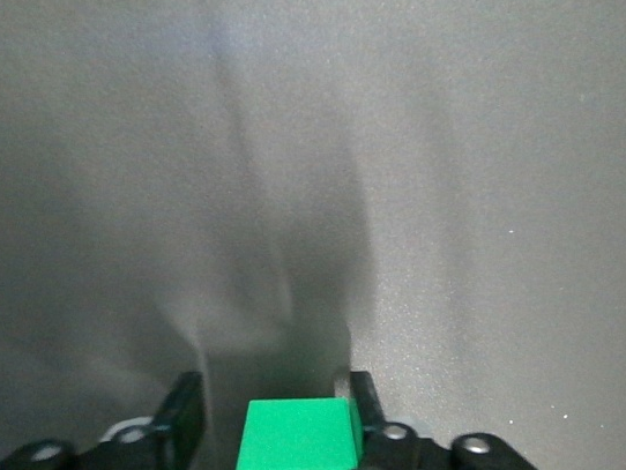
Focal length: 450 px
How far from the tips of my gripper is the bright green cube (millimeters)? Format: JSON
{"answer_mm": 38}
